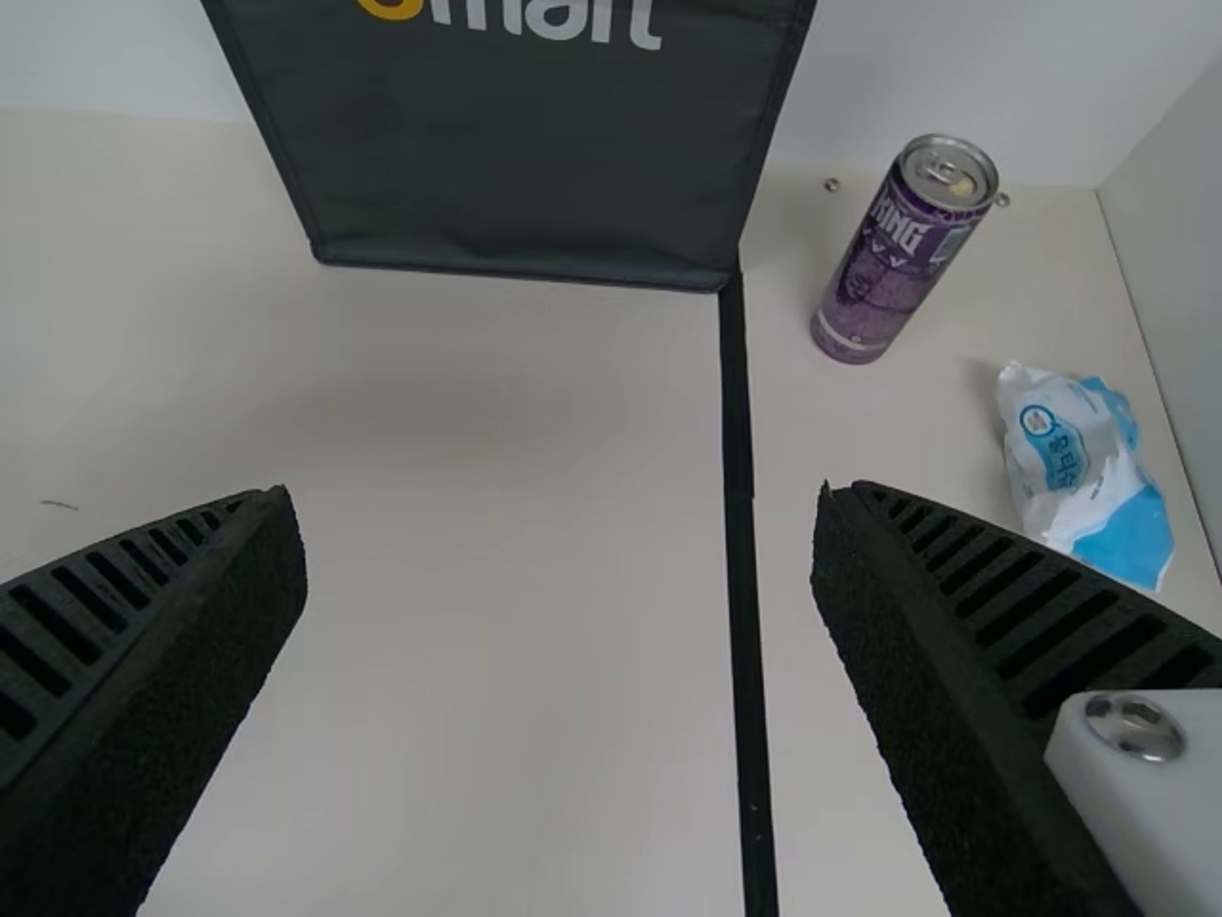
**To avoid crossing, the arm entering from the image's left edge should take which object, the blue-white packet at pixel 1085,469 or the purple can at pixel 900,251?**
the purple can

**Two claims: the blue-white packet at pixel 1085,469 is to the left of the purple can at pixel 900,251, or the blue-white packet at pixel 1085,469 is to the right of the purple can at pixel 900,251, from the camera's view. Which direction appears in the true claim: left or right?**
right

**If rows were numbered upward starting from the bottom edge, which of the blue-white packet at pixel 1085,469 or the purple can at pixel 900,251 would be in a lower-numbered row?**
the blue-white packet

